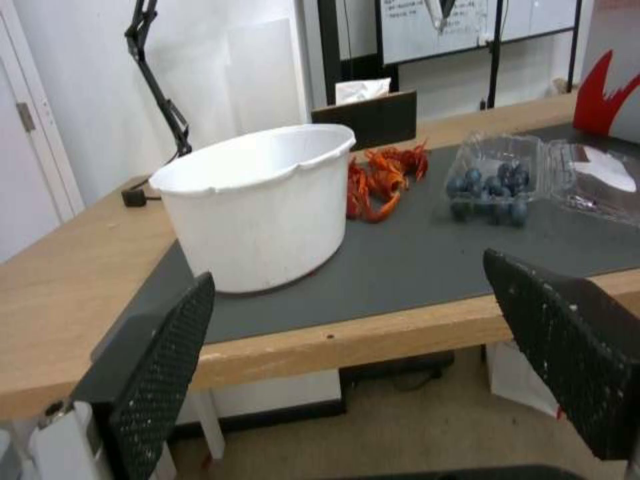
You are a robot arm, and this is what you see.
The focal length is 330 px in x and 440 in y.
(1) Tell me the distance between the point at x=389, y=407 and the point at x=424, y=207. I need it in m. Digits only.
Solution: 0.914
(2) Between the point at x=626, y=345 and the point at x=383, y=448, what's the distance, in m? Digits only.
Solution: 1.131
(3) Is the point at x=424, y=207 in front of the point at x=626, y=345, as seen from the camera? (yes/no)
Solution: no
